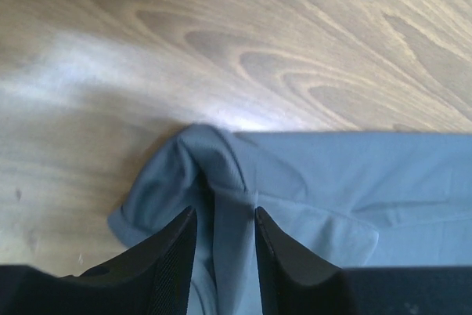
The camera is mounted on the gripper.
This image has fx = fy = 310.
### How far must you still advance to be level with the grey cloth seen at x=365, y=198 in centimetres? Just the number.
6.6

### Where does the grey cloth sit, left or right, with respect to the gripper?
right

